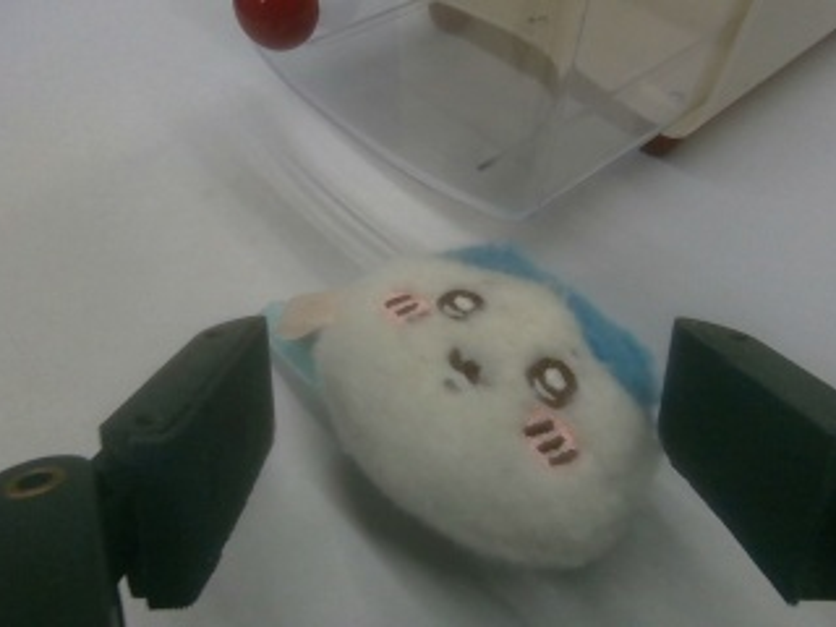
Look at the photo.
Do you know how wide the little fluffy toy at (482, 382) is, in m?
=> 0.063 m
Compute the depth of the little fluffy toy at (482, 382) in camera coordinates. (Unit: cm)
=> 9.3 cm
